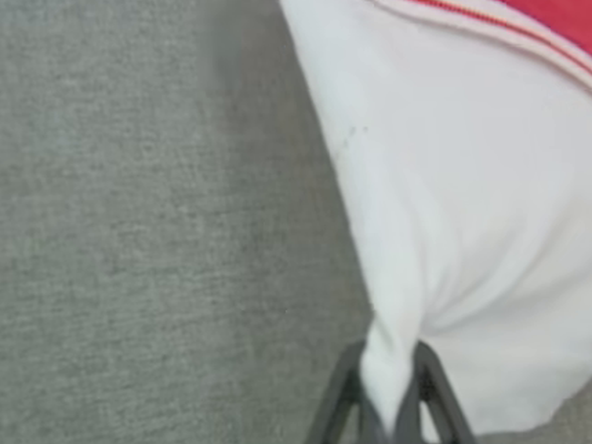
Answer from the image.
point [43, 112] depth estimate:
16.4 cm.
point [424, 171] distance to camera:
12.3 cm.
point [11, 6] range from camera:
17.9 cm.
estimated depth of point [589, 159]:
13.8 cm.
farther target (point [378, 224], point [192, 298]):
Point [192, 298].
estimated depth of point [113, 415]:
13.6 cm.
